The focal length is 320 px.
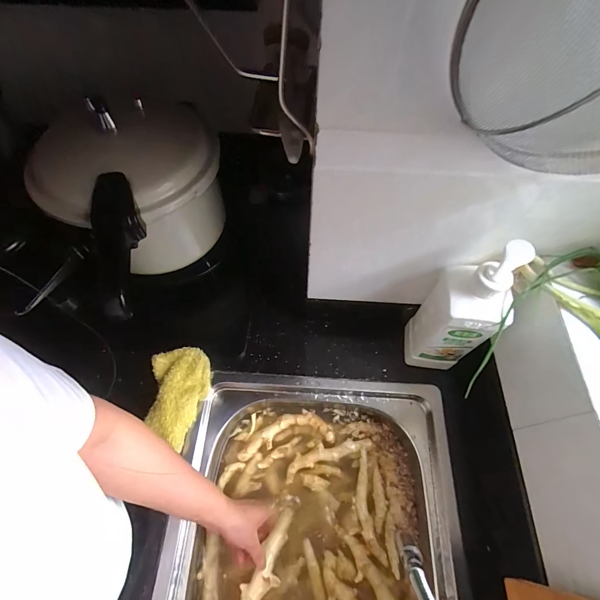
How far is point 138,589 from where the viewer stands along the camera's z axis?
0.426m

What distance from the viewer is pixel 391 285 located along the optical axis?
49.1 cm

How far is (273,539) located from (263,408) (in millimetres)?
198

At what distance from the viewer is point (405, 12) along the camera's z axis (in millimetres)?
202

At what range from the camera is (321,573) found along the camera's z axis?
1.592 ft

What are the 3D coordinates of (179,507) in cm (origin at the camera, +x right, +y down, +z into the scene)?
(-15.3, 26.4, 41.1)

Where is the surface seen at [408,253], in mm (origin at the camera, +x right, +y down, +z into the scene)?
(145, -62, 429)

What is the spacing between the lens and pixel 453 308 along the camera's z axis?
39.6cm

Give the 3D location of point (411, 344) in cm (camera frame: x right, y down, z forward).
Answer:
(18.7, 7.4, 54.2)

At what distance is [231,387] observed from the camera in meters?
0.562

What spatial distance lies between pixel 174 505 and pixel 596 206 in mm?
594

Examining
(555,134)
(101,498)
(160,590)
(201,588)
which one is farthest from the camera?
(201,588)

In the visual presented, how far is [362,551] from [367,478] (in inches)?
3.91

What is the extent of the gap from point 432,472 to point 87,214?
620 millimetres

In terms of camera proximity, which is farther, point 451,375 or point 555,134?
point 451,375

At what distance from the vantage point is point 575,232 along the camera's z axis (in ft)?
1.225

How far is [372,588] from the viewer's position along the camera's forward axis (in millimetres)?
476

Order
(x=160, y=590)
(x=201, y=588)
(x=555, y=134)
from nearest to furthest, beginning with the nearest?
(x=555, y=134) < (x=160, y=590) < (x=201, y=588)

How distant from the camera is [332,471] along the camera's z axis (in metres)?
0.549

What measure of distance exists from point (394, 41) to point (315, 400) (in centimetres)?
49.0

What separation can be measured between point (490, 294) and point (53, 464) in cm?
48.1

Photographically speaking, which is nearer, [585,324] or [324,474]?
[585,324]

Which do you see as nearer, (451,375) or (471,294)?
(471,294)
